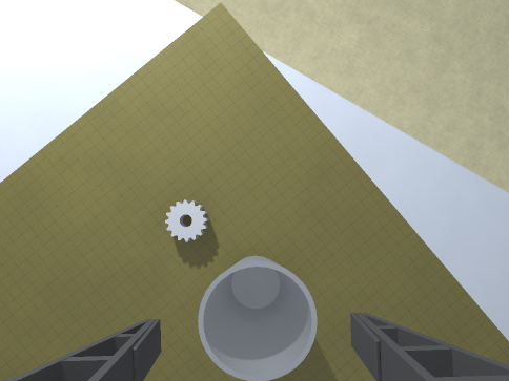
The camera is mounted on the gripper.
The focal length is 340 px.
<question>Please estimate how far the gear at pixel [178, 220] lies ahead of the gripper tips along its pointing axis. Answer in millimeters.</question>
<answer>141 millimeters or so.</answer>
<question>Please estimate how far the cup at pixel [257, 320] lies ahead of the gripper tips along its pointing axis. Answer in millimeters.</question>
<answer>124 millimeters or so.</answer>
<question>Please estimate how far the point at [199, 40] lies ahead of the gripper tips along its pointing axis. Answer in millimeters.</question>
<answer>157 millimeters or so.</answer>
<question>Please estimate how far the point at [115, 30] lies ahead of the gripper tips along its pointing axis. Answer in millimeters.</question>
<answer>157 millimeters or so.</answer>
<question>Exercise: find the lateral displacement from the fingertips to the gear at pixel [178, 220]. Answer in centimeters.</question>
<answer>Maybe 6.3 centimeters to the left.</answer>
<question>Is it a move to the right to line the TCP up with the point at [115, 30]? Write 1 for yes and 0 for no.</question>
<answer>0</answer>
